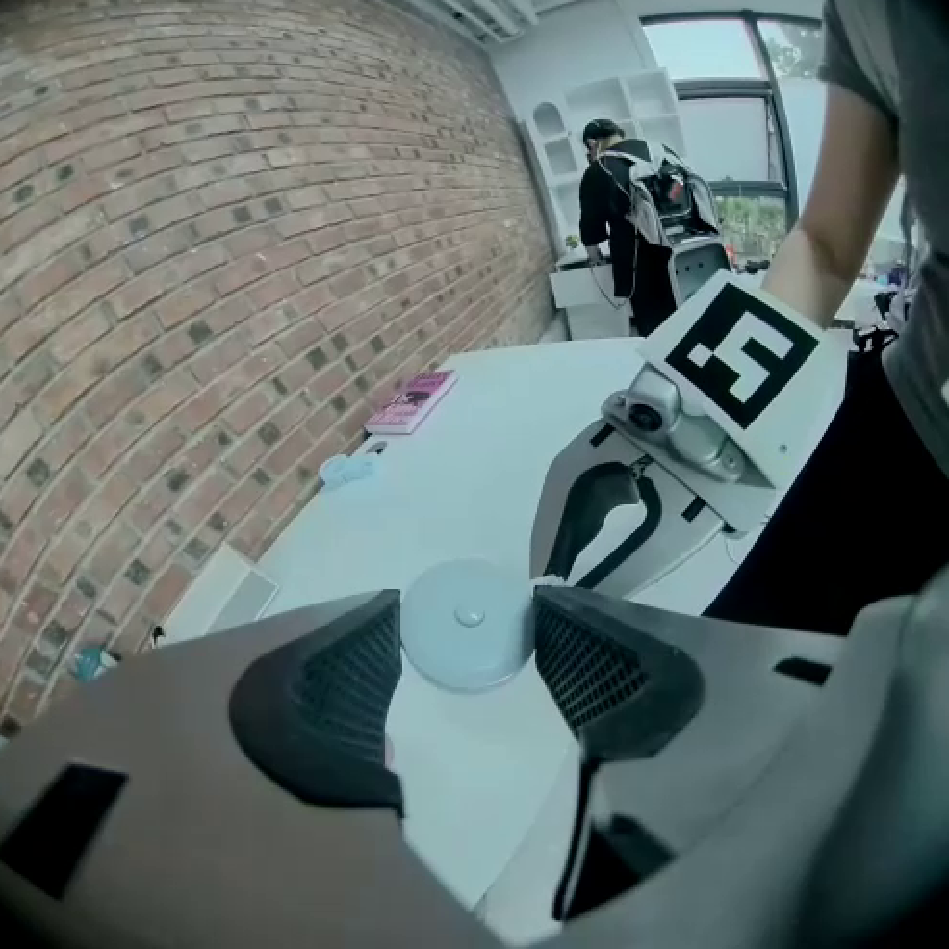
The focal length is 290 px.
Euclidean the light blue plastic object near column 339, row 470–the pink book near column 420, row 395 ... 27.6 cm
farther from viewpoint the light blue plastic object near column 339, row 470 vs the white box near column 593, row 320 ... The white box
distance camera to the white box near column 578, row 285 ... 157.8 cm
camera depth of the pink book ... 72.3 cm
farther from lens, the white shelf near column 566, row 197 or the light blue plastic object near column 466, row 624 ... The white shelf
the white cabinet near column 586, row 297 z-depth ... 160.4 cm
